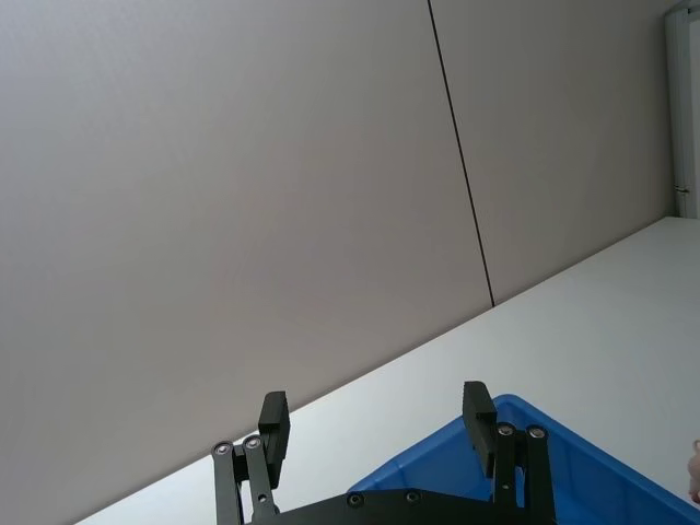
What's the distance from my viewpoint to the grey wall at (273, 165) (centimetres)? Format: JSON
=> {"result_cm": 51.8}
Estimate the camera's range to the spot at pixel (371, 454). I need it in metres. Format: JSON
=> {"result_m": 0.464}
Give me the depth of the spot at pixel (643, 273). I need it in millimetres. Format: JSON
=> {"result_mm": 640}
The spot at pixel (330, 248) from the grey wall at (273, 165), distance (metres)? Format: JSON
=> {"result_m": 0.128}
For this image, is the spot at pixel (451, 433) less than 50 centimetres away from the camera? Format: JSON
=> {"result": true}
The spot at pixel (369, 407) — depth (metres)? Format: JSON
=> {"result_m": 0.537}
